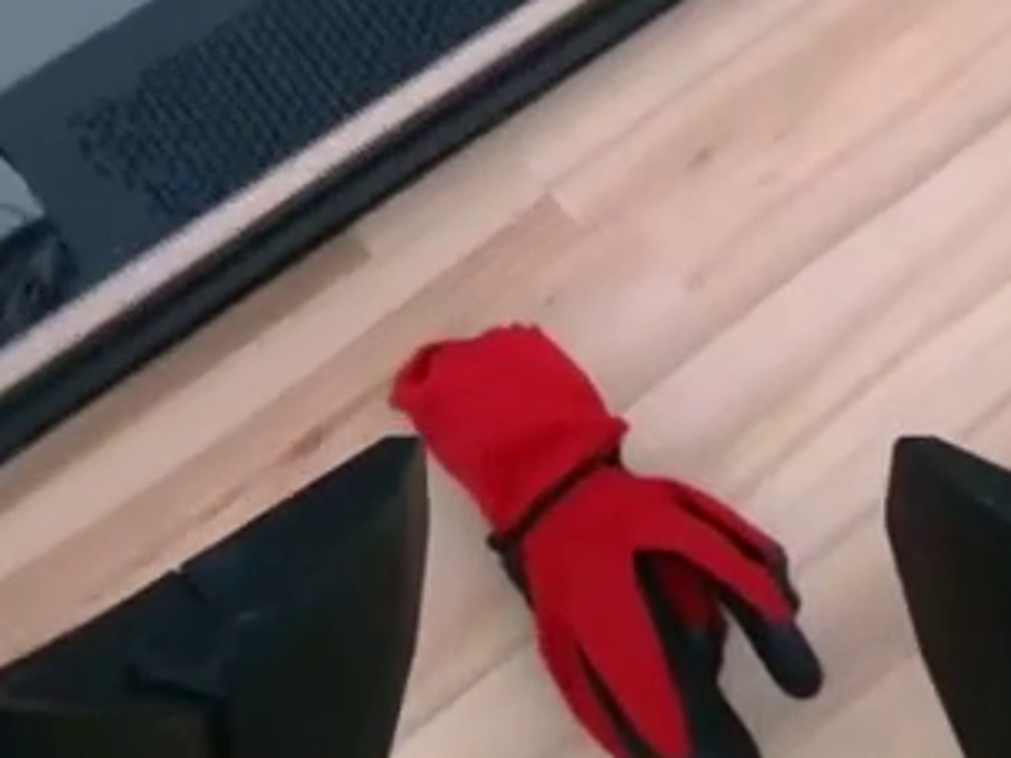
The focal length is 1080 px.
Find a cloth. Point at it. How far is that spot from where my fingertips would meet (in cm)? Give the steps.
Where the fingertips would meet: pixel (669, 496), depth ≈ 11.0 cm
Cloth: pixel (638, 565), depth ≈ 36.8 cm
Ahead = object depth − fingertip depth = 36.8 − 11.0 = 25.8 cm
Right of the fingertips ≈ 1.3 cm
Down from the fingertips ≈ 6.9 cm
Straight-line distance = √(ahead² + right² + down²) = √(25.8² + 1.3² + 6.9²) = 26.7 cm
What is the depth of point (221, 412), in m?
0.437
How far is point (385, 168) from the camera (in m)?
0.455
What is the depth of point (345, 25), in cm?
67.0
